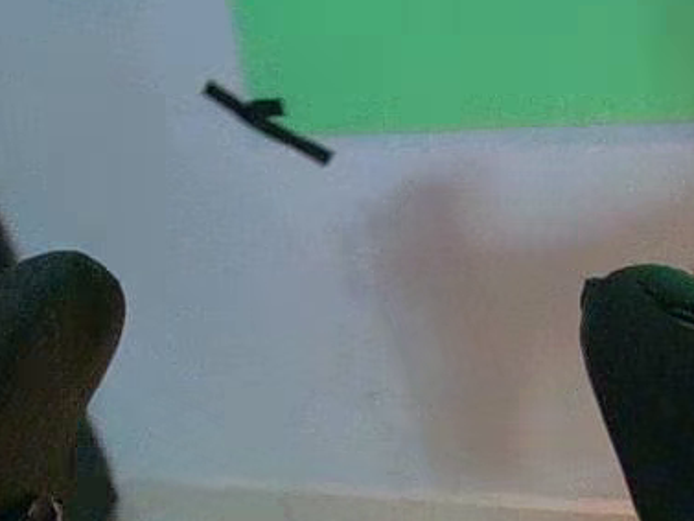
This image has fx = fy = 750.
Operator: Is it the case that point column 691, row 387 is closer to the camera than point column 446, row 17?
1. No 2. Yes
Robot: 2.
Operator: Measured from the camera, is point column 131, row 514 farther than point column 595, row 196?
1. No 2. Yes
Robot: 2.
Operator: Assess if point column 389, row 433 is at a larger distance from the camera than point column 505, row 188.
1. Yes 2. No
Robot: 1.
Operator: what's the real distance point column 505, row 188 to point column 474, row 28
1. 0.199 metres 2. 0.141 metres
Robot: 2.
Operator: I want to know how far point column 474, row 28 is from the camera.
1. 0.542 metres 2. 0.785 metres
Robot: 1.
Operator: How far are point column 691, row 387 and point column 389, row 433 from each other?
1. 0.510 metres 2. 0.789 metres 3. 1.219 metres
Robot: 2.
